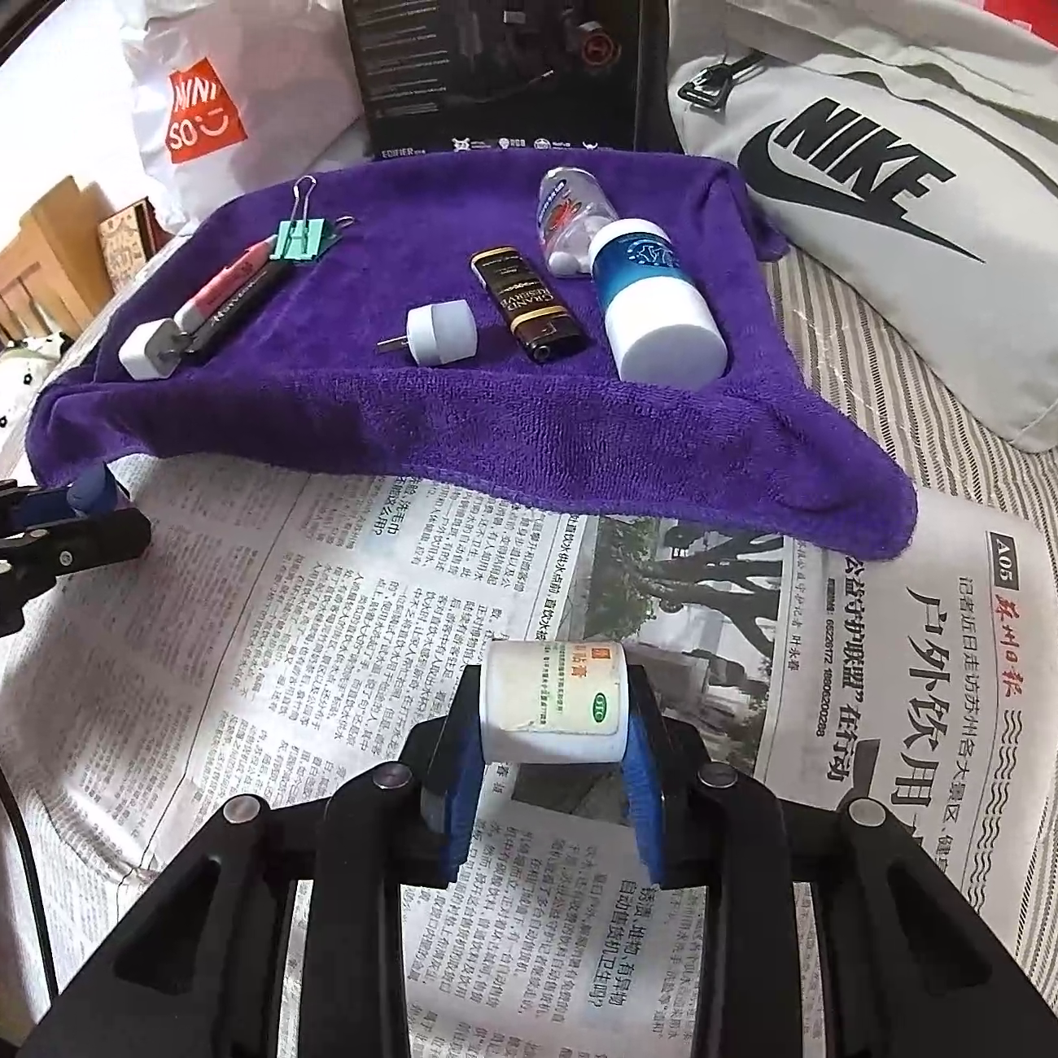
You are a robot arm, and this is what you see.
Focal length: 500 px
From the image, the width of the white jar located at (553, 701) is estimated at 1.3 inches.
Measured point to point, the purple towel located at (463, 424) and the white jar located at (553, 701) are 3.1 inches apart.
Out of the white jar located at (553, 701) and the purple towel located at (463, 424), the one further from the camera is the purple towel.
